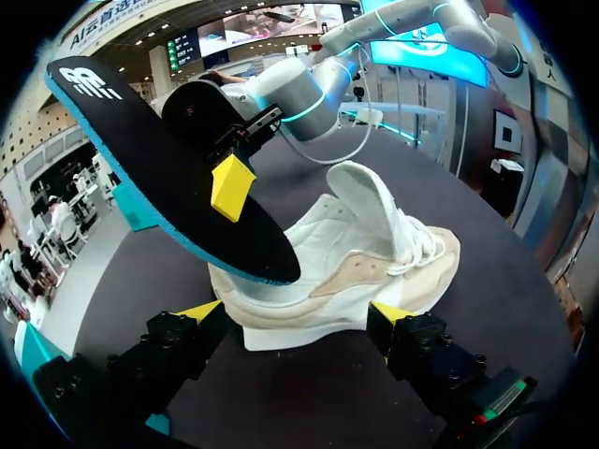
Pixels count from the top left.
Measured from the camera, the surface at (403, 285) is 15.8cm away.
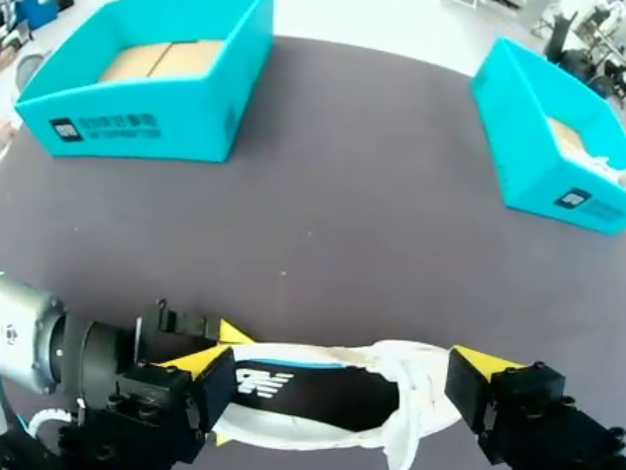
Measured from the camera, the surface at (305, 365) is 24.9cm away.
